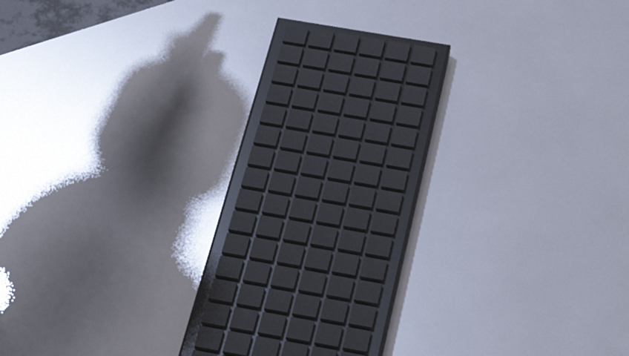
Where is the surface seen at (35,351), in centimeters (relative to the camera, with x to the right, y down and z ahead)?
(-18.5, 11.5, 131.4)

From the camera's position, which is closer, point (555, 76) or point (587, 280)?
point (587, 280)

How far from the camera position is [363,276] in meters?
1.33

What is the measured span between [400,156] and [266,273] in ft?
0.44

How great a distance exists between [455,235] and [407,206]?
0.127 ft

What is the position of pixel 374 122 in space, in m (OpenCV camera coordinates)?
(0.043, -0.039, 1.405)

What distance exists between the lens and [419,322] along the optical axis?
4.351 ft

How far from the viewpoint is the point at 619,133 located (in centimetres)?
142.0

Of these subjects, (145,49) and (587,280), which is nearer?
(587,280)

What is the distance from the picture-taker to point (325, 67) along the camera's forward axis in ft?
4.72

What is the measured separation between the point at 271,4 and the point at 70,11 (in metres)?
1.08

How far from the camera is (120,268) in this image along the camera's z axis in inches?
53.24

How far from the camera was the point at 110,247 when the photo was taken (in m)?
1.36

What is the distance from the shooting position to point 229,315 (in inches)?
51.71

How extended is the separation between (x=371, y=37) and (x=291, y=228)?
18.2 cm

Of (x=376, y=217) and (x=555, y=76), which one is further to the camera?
(x=555, y=76)

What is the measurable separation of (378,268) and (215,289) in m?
0.11

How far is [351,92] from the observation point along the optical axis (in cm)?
142.1

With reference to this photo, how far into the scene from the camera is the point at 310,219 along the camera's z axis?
4.448 feet

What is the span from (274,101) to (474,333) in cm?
22.8

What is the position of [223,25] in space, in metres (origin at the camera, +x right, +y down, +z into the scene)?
(-0.068, -0.114, 1.480)
